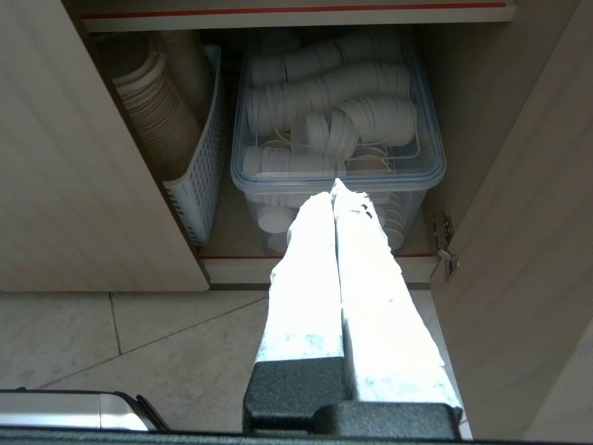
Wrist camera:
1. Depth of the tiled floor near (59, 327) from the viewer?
~77.1cm
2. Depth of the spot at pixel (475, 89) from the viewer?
~49.7cm
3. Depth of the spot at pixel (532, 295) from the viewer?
~40.1cm
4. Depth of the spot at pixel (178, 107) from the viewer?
~60.5cm
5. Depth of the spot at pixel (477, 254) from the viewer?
~52.0cm
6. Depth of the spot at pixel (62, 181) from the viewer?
~48.0cm
